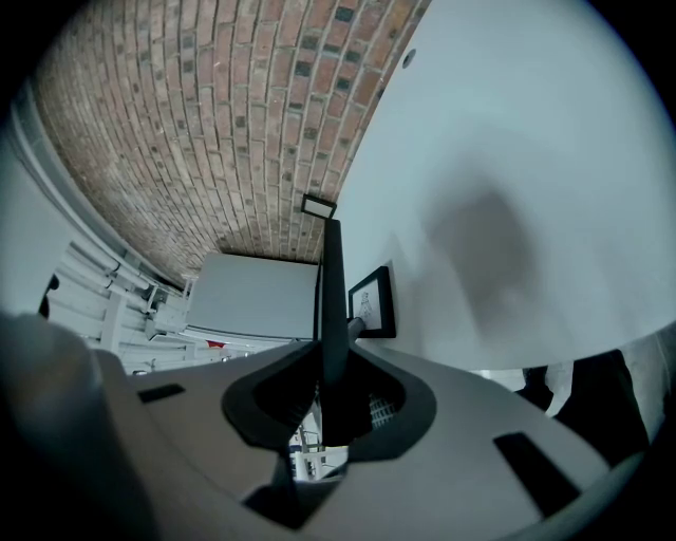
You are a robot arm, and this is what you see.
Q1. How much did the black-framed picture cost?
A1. I can't tell its price from a photo.

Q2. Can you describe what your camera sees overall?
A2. A wide, round fisheye view shows a red-brown brick wall beside a large, smooth pale surface with a soft shadow on it. Dark gripper parts extend up from the bottom centre, with a black-framed picture and a pale boxy object beyond them. White structures are visible at the left, and dark clothing shows near the right edge.

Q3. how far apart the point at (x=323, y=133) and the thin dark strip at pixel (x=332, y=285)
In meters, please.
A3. Approx. 0.560 metres.

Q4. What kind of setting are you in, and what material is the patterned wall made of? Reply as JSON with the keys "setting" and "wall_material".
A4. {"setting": "indoors", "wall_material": "brick"}

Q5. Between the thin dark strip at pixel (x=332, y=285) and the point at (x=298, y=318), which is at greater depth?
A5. The point at (x=298, y=318).

